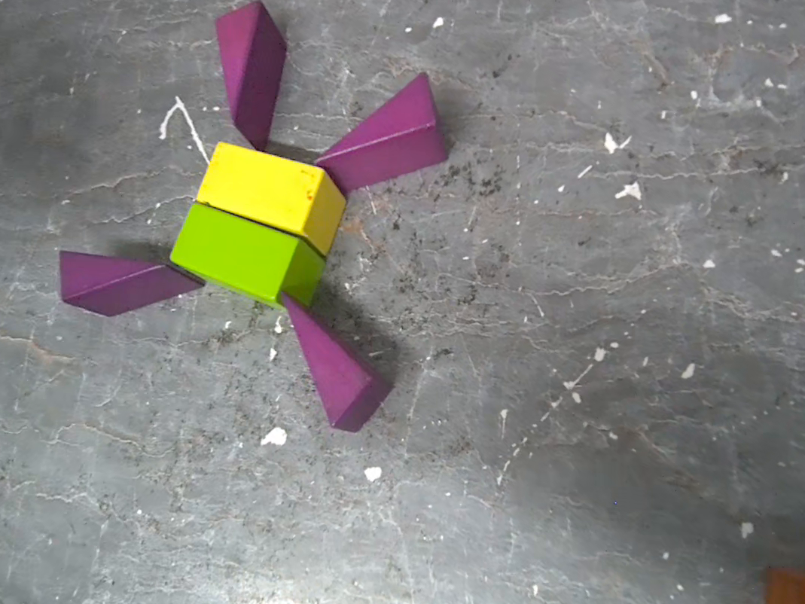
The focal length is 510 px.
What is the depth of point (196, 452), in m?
0.25
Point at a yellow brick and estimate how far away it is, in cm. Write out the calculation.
Pixel: (280, 192)
Endpoints: (209, 163), (340, 220)
Apparent span = √((340 - 209)² + (220 - 163)²) = 143 px
Actual span ≈ 6.5 cm
Depth = focal length · actual span / apparent span = 510 · 6.5 / 143 = 23.2 cm
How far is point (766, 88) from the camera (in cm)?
22.9
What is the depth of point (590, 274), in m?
0.23
